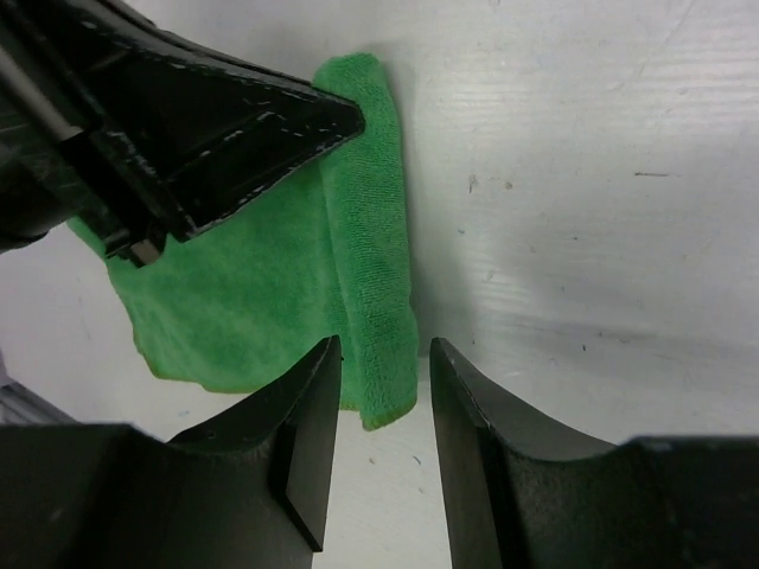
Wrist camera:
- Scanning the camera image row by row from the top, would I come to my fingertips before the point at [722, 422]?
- Yes.
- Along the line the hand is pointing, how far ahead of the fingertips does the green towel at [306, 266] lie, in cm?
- 7.3 cm along the approach axis.
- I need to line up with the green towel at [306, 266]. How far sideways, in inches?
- Probably 1.5 in left.
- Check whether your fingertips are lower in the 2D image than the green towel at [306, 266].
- Yes.
